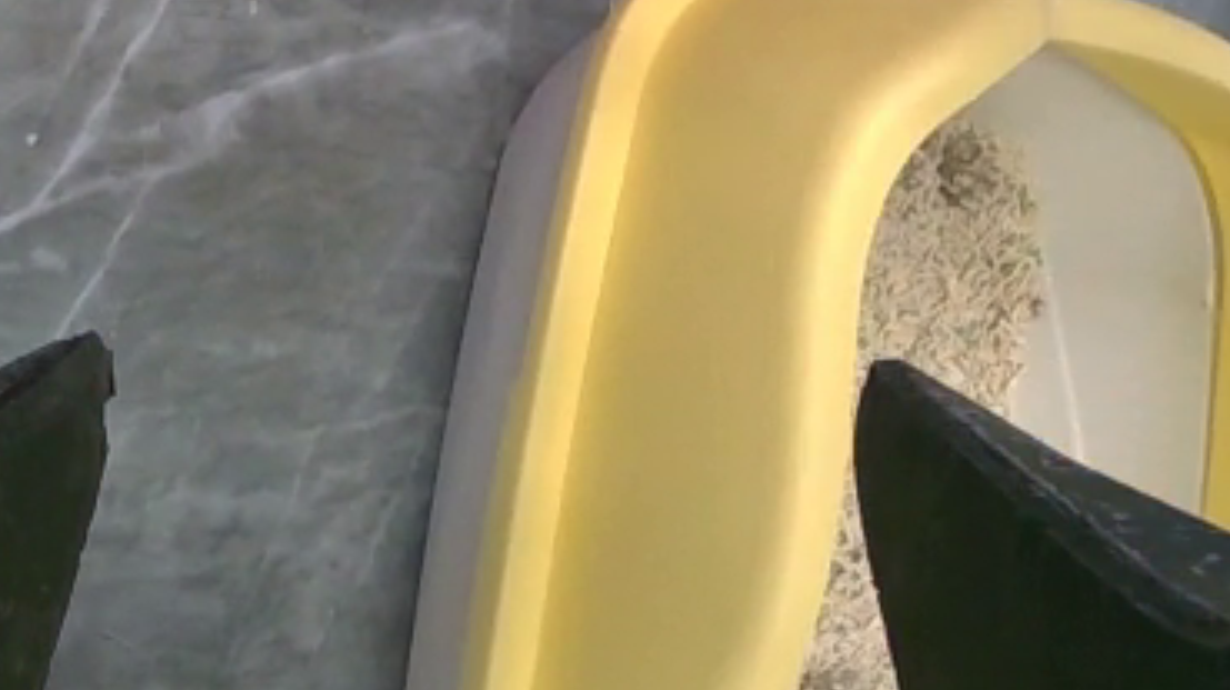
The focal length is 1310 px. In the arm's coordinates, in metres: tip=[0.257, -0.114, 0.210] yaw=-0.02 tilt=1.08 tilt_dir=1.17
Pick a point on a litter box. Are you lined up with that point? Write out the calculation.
Litter box: at (645, 465)
Going straight down, the gripper lands at: (31, 342)
Error right in the image ≈ 0.100 m
Error up in the image ≈ -0.023 m
Image right, in the arm's axes = (cos(yaw), sin(yaw)) = (cos(-0.02), sin(-0.02)) = (1.000, -0.020)
Image up, in the arm's axes = (-sin(yaw), cos(yaw)) = (0.020, 1.000)
Move = error right · image right + error up · image up = 0.100 · (1.000, -0.020) + (-0.023) · (0.020, 1.000) = (0.100, -0.025) m
Goal = tip + move = (0.257, -0.114) + (0.100, -0.025) = (0.357, -0.139) m
Length of the move = √(0.100² + (-0.025)²) = 0.103 m
Lined up (within 0.02 m)? 0.103 ≥ 0.02, so no
